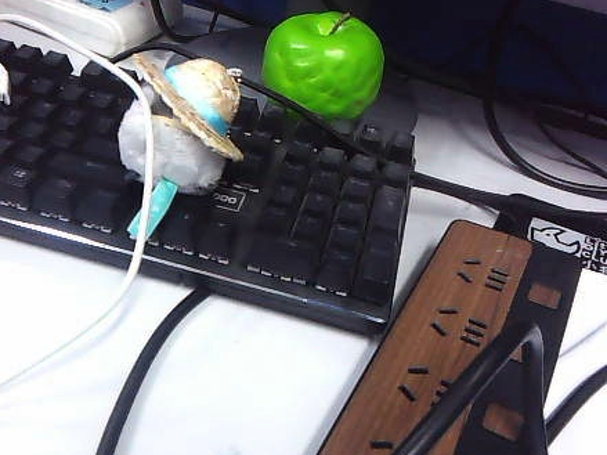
Gust hitting the wood-patterned power strip on its centre-facing side: would it move left or right in the photo? Return JSON. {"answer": "right"}
When shrinking the frame from the right edge only, which survives the crop longest, the wood-patterned power strip or the straw hat? Return JSON. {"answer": "the straw hat"}
In image pixel coordinates, with x growing rightward, does the green apple have a smaller x value than the straw hat? Return JSON. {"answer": "no"}
In pixel coordinates with the origin at the top-left and y increasing downward, which has the smaller y value: the straw hat or the wood-patterned power strip? Return JSON. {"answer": "the straw hat"}
